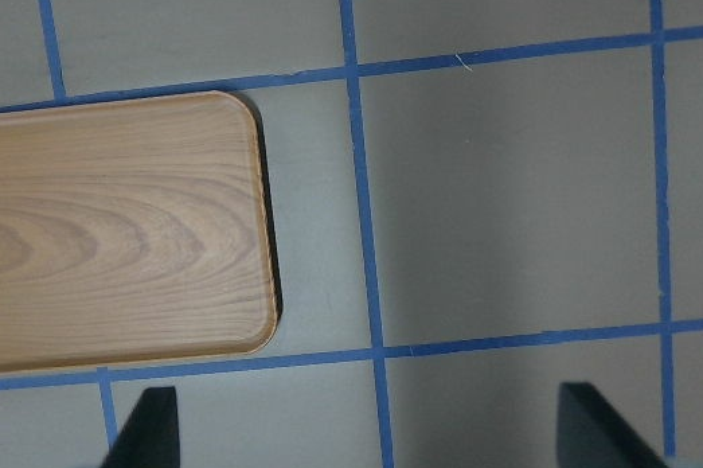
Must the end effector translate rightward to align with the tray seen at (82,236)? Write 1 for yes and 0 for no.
0
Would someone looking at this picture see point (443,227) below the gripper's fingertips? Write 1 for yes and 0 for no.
0
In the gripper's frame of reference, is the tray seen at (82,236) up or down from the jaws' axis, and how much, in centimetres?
3.5 centimetres down
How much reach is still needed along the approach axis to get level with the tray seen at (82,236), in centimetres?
36.8 centimetres
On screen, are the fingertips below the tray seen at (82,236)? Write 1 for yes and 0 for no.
1
